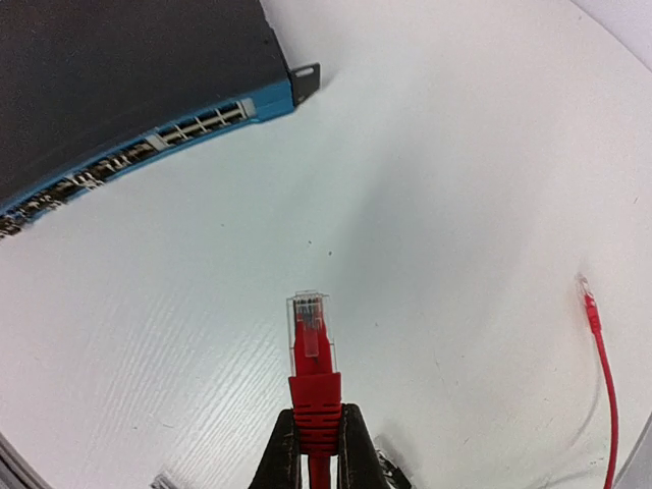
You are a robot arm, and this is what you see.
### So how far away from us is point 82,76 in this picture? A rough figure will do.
19 centimetres

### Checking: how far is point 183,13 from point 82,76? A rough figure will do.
8 centimetres

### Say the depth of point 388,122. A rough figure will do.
23 centimetres

